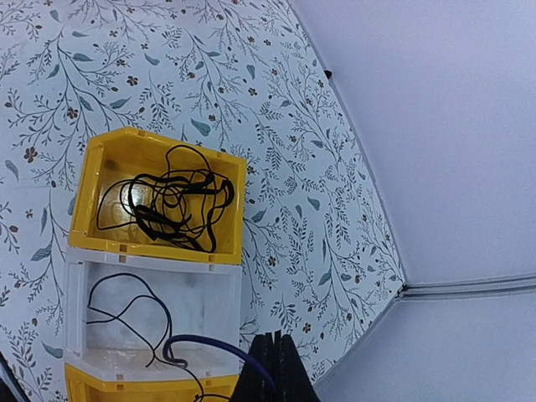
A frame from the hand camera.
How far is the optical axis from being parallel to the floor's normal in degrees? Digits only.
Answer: 37
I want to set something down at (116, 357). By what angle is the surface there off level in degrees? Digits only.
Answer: 89
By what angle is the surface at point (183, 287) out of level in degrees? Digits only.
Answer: 1
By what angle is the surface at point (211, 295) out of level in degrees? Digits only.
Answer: 87
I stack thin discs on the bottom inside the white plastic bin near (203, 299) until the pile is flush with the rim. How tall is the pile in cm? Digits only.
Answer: 8
